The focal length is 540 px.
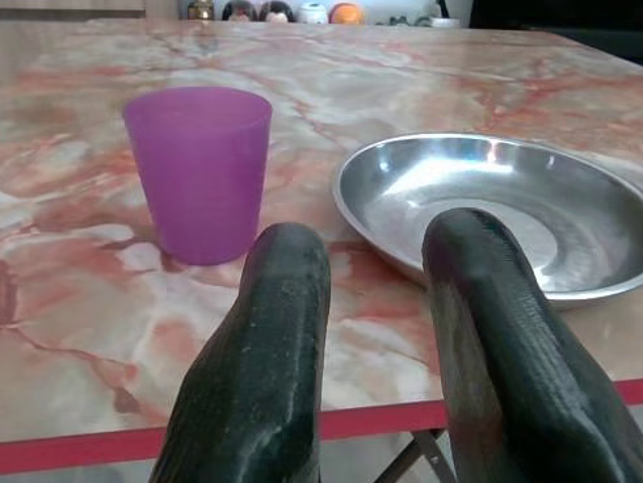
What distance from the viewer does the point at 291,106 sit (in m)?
0.544

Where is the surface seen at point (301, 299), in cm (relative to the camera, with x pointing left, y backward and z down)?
(0.3, -7.6, 0.8)

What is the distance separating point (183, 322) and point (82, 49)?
608 millimetres

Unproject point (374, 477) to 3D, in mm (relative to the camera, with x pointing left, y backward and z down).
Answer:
(-100, -1000, 439)

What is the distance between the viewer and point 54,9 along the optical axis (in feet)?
3.245

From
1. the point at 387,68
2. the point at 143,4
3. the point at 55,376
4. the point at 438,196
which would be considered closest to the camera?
the point at 55,376

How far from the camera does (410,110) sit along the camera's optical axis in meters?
0.550

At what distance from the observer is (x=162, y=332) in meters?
0.255

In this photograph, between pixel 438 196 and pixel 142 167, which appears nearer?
pixel 142 167

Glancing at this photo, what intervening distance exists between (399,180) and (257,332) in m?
0.313

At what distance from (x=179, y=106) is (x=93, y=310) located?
11.6cm

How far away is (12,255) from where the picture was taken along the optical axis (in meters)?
0.304

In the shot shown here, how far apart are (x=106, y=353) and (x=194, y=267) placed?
0.072 metres

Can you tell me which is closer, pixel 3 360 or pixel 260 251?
pixel 260 251

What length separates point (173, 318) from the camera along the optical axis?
0.264 m

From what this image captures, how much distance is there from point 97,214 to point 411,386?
0.229 m

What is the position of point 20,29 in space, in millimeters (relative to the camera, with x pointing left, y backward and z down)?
(567, -1000, -400)

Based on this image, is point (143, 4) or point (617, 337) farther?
point (143, 4)

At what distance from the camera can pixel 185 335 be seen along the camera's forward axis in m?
0.253

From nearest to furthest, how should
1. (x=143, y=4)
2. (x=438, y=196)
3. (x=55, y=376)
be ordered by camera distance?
(x=55, y=376)
(x=438, y=196)
(x=143, y=4)

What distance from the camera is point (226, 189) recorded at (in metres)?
0.273

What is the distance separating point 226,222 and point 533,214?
0.203 meters

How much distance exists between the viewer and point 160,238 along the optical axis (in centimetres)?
29.8
